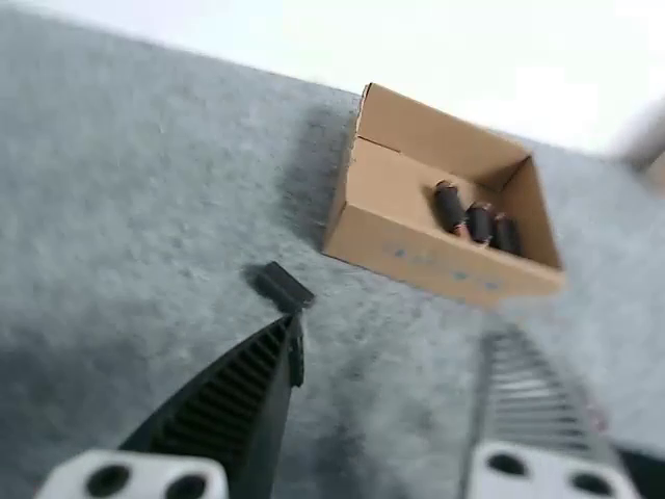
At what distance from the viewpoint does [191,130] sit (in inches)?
13.48

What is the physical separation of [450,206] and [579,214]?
0.547 ft

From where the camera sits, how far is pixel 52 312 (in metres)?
0.229

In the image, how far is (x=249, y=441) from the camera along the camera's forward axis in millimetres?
87

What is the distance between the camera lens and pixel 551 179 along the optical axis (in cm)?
48.2

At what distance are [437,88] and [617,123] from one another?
0.749ft

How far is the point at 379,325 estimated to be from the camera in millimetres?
286

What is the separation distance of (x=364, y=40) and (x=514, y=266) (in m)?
0.255

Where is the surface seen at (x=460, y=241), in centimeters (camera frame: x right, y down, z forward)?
(8.0, -0.4, 28.8)

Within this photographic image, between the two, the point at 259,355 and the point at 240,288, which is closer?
the point at 259,355

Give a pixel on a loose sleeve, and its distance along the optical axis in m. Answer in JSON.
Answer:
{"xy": [283, 286], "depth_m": 0.266}

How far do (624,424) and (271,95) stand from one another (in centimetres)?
35.9

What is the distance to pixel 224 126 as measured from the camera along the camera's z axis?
0.359 metres

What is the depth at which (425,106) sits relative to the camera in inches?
15.02

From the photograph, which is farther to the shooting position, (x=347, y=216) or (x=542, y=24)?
(x=542, y=24)

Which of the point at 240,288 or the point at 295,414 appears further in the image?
the point at 240,288

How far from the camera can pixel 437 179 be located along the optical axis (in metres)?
0.410

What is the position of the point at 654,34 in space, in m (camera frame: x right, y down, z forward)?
(0.316, -0.209, 0.455)
